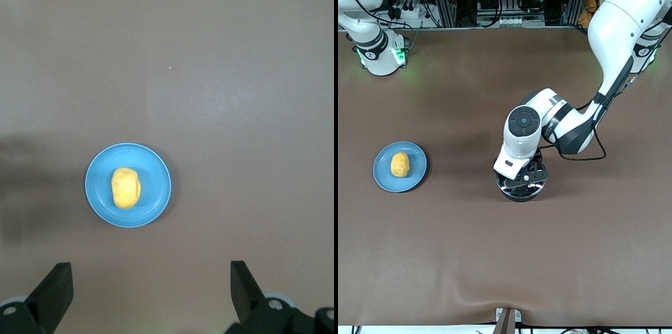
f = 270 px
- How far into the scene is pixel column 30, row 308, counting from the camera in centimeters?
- ~11.2 cm
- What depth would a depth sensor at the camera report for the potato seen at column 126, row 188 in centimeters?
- ~58.4 cm
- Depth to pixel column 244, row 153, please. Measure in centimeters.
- ~62.4 cm
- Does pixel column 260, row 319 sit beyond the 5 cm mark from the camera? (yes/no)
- Yes
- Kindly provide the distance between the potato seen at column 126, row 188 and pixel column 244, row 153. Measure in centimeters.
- ~28.2 cm
